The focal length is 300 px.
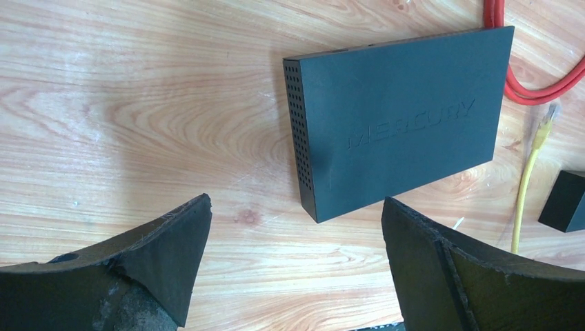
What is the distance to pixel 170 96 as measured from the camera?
0.505 feet

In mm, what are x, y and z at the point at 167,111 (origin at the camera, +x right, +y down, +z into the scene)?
(-68, -30, 156)

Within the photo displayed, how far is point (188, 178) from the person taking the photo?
0.17m

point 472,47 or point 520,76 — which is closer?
point 472,47

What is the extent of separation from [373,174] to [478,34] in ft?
0.37

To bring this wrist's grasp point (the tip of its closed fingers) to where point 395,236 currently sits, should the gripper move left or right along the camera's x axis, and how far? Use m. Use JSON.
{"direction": "right", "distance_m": 0.043}

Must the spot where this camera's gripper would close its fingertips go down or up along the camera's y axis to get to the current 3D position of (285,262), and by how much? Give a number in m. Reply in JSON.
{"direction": "down", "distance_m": 0.053}

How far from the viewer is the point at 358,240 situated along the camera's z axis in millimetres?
245

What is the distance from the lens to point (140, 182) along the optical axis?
0.533 feet

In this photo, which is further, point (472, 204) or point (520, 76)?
point (472, 204)

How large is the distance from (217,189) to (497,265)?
0.15 m

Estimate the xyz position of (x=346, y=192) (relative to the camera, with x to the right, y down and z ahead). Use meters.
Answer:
(0.031, 0.015, 0.188)

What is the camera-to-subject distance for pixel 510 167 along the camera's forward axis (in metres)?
0.29

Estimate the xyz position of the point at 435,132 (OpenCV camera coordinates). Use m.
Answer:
(0.094, -0.025, 0.202)

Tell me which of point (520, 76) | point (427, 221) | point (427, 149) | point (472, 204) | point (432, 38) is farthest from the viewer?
point (472, 204)

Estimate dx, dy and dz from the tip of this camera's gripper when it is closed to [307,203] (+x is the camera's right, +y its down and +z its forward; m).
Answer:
(0.008, 0.006, 0.047)

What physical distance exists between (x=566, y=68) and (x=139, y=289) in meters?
0.38

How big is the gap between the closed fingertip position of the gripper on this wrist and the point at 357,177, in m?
0.06

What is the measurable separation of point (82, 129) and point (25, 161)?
0.094 ft

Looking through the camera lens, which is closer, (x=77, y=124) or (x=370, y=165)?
(x=77, y=124)

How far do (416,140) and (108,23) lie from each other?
183 mm

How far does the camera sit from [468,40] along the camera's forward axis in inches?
7.37

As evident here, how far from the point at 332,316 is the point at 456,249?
209 millimetres

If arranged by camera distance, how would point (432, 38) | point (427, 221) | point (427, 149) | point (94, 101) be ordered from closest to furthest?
point (427, 221), point (94, 101), point (432, 38), point (427, 149)

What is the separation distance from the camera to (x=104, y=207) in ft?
0.52

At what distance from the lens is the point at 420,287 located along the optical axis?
0.339ft

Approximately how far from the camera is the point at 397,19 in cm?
19.0
